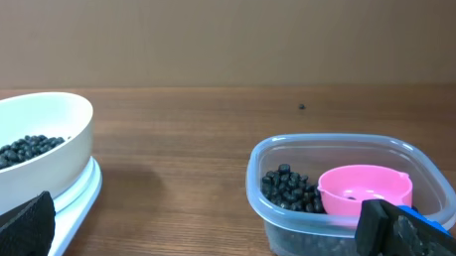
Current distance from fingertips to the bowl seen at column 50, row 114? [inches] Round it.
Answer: Around 15 inches to the bowl seen at column 50, row 114.
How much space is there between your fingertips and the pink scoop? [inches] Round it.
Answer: The gap is 10 inches.
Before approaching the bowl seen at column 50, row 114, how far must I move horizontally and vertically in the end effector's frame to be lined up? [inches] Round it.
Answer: You'd move 8 inches left and 5 inches down.
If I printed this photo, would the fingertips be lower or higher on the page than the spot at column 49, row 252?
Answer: The fingertips are higher in the photo.
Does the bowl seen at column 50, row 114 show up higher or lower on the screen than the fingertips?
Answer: In the photo, the bowl seen at column 50, row 114 appears higher than the fingertips.
